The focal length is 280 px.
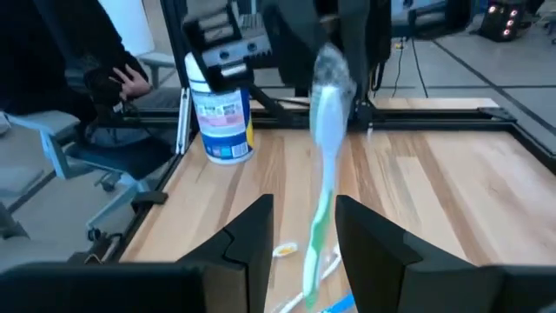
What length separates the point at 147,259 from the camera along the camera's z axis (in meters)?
0.413

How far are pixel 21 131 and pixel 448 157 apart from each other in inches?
132.03

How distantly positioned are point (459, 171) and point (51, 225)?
199.7 cm

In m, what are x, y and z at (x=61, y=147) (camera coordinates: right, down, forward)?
(-0.936, -0.044, 1.205)

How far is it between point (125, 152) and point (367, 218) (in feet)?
4.463

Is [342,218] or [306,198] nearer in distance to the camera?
[342,218]

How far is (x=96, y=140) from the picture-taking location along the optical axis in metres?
1.261

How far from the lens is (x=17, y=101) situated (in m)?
0.963

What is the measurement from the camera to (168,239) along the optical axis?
441mm

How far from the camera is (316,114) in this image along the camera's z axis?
0.434ft

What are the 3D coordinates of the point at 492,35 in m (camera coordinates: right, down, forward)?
(3.363, -1.924, 4.393)

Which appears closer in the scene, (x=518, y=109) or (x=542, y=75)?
(x=518, y=109)

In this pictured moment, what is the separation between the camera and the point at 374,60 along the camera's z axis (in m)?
0.187

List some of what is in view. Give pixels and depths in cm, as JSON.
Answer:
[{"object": "grey office chair", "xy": [82, 151], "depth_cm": 125.6}]

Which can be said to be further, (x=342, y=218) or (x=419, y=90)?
(x=419, y=90)

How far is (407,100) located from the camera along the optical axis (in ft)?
2.564

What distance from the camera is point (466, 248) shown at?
0.403 m

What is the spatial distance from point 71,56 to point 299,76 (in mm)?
655
